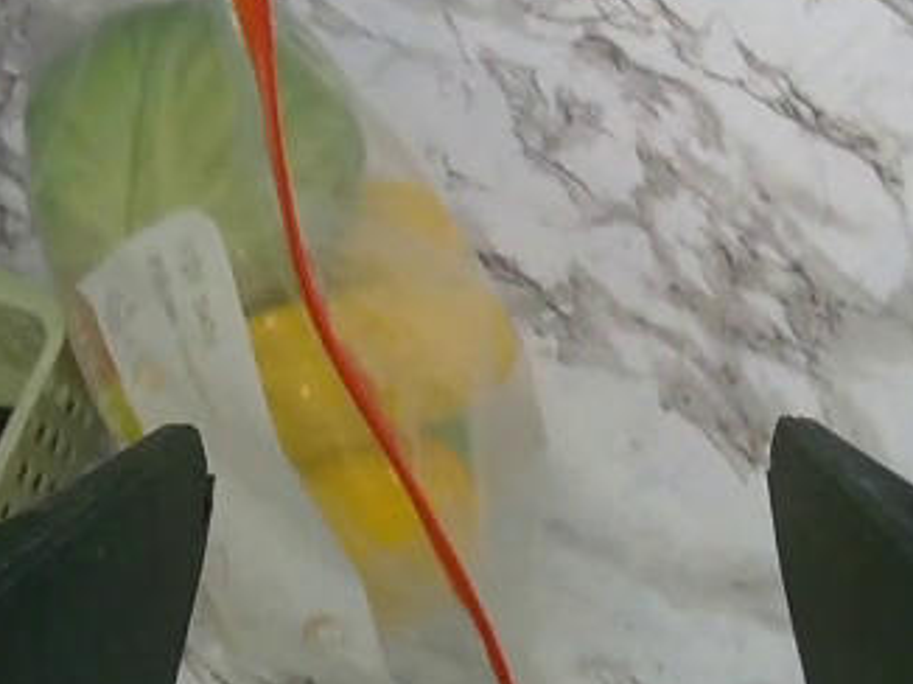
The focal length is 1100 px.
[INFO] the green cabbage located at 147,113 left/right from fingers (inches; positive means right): -3.7
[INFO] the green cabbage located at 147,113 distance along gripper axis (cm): 14.5
